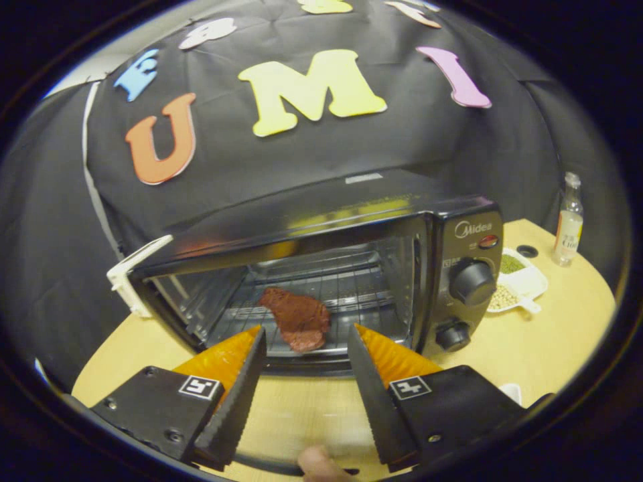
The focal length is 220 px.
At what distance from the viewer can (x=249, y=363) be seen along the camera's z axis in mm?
91

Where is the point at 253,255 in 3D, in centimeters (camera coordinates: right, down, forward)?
(-4.3, 1.0, 13.2)

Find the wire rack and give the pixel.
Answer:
(359, 288)

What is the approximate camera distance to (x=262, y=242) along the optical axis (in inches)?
5.13

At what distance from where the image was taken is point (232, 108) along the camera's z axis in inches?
17.72

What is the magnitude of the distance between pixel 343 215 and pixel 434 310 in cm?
10.7

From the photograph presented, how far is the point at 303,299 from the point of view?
0.816 ft

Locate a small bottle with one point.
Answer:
(568, 231)

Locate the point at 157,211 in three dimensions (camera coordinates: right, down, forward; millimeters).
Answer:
(-534, -113, 550)

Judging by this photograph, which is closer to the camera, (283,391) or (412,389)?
(412,389)

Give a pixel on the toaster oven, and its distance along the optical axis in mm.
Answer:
(331, 267), 358 mm

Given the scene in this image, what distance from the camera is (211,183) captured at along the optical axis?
20.58 inches

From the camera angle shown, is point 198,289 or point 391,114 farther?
point 391,114

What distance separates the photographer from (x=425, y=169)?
0.48m

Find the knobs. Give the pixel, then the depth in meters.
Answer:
(472, 282), 0.114 meters

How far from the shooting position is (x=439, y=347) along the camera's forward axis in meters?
0.16

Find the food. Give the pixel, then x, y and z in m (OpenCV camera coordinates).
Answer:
(296, 316), at (-0.027, 0.095, 0.223)

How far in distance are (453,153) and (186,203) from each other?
777mm

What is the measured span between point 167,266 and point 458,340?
26.2cm

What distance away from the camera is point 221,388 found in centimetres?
6.0

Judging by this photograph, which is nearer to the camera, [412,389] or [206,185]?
[412,389]

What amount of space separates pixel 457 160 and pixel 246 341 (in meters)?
0.64

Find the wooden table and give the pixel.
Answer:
[546, 334]
